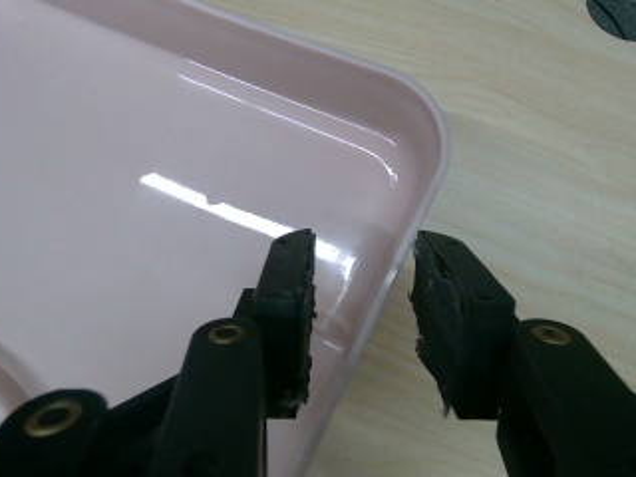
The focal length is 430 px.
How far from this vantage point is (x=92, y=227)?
221 millimetres

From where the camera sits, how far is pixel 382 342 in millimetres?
204

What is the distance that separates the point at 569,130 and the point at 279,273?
19.0 centimetres

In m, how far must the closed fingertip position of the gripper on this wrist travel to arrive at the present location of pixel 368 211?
0.100

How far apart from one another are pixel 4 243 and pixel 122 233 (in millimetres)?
62

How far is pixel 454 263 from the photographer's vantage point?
0.086 m

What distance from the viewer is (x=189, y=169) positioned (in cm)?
22.2

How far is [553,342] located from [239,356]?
1.95 inches

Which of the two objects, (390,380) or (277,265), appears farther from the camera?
(390,380)

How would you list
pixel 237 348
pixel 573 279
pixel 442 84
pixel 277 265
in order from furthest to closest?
pixel 442 84, pixel 573 279, pixel 277 265, pixel 237 348

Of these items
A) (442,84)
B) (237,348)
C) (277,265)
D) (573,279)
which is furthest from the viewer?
(442,84)

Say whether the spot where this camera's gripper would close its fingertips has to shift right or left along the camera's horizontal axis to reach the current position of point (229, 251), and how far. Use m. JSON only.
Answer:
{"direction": "left", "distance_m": 0.054}

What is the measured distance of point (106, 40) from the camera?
24.0 cm

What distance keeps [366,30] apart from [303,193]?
100 millimetres

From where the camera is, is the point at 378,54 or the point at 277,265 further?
the point at 378,54

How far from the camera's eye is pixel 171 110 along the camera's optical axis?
22.9cm

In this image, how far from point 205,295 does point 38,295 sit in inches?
3.36

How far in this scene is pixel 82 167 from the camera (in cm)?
22.8

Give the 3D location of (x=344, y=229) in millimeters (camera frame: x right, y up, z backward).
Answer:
(13, 4, -209)

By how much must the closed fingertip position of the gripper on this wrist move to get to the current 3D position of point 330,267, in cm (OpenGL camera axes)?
(-0.5, -0.7, -9.4)

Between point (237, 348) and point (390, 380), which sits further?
point (390, 380)

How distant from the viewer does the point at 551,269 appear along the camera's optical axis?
0.199 m

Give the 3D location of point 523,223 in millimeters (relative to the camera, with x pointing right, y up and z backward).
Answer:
(98, 7, -204)

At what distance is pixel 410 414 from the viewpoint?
196 mm

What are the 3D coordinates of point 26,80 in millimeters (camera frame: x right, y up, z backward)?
(-161, 88, -241)

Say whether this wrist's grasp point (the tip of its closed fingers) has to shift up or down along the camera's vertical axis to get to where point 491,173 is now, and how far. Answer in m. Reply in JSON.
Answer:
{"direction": "up", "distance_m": 0.038}

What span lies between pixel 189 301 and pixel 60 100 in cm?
13.4
